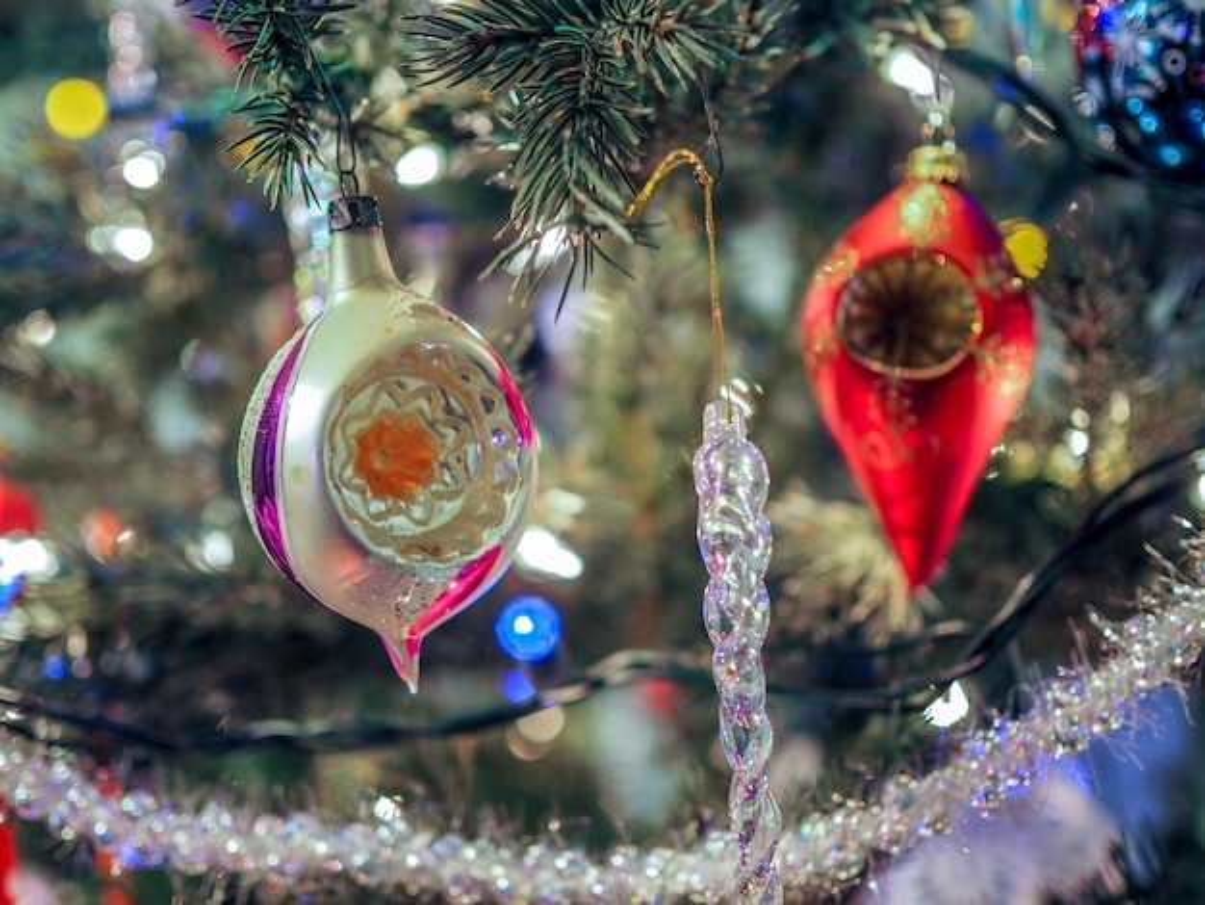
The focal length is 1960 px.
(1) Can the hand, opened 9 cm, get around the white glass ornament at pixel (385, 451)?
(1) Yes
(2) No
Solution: (1) Yes
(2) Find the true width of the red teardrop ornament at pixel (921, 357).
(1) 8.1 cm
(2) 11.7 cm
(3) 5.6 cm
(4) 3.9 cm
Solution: (3) 5.6 cm
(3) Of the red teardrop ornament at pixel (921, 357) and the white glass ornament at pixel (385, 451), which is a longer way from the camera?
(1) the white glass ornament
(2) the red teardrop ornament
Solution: (2) the red teardrop ornament
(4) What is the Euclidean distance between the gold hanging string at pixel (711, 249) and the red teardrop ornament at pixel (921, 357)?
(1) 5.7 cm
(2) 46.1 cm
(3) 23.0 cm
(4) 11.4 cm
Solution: (4) 11.4 cm
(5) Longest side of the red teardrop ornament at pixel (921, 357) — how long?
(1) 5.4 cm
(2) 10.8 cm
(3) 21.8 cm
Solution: (2) 10.8 cm
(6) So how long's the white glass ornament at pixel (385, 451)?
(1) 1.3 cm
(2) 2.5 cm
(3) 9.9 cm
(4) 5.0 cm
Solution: (3) 9.9 cm
